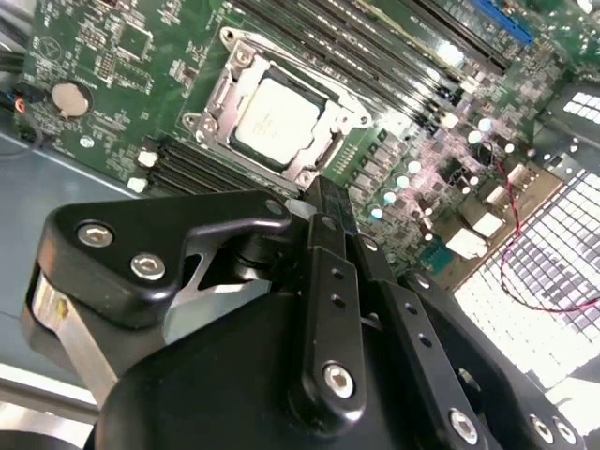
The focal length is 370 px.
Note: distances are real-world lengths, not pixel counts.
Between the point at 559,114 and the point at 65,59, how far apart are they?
294 mm

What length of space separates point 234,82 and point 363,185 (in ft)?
0.343

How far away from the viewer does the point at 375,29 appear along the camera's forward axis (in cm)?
20.6

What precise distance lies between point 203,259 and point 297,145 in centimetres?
15.2

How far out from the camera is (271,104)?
0.221m

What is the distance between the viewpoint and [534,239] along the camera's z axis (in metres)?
0.222

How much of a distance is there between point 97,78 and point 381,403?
0.234 metres

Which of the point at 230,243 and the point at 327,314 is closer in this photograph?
the point at 327,314

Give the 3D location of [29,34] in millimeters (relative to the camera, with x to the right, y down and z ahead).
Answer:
(-160, -112, 218)

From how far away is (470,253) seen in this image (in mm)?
254

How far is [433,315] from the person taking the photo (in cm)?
10.5

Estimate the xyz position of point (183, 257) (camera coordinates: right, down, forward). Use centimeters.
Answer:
(-2.4, 0.7, 7.9)

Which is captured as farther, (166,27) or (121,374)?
(166,27)

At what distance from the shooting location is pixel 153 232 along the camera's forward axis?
80 millimetres

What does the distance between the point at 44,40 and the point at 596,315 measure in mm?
323

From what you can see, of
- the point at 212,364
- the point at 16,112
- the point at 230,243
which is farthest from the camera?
the point at 16,112

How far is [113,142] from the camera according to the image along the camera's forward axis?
0.239 m

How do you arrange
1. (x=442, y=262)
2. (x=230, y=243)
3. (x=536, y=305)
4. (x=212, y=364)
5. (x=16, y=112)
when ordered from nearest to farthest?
(x=212, y=364), (x=230, y=243), (x=536, y=305), (x=16, y=112), (x=442, y=262)

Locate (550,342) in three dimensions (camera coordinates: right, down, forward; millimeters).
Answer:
(129, 61, 187)

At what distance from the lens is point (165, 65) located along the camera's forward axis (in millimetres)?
216

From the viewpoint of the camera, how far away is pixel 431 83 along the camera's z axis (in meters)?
0.220

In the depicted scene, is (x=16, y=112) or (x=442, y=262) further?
(x=442, y=262)

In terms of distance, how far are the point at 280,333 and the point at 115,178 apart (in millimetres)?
220
